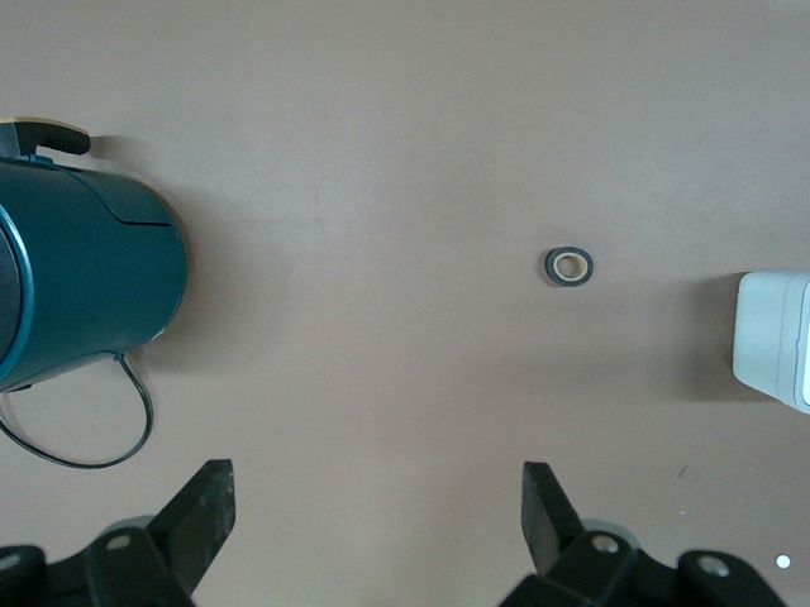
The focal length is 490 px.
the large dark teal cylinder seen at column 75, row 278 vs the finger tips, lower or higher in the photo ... higher
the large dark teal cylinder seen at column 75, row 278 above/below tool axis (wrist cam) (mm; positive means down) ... -65
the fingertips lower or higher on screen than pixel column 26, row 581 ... higher
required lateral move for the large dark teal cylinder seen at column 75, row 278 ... left
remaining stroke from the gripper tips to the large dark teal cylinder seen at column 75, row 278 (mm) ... 270
